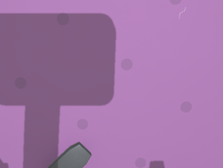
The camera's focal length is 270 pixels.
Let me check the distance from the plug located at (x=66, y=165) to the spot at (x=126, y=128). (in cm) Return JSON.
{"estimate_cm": 4.1}
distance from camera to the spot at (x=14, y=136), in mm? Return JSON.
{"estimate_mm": 155}
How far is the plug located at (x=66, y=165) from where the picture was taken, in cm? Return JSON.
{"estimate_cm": 15.7}
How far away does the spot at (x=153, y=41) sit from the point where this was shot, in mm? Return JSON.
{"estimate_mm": 153}
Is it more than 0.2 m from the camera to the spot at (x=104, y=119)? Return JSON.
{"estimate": false}
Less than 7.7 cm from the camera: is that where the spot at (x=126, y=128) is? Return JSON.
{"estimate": false}
